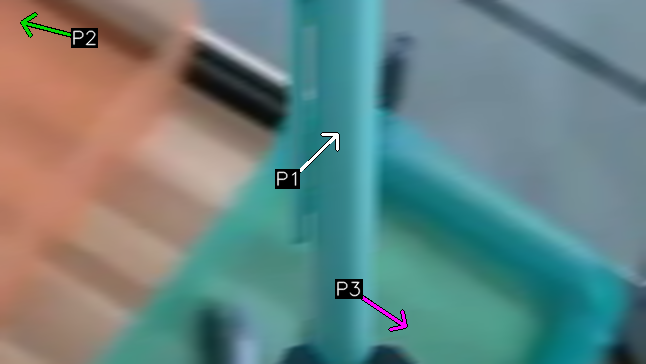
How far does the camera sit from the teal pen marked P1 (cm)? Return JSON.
{"estimate_cm": 9.6}
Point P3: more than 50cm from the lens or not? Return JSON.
{"estimate": false}
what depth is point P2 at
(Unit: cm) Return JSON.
{"estimate_cm": 41.6}
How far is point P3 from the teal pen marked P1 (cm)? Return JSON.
{"estimate_cm": 30.1}
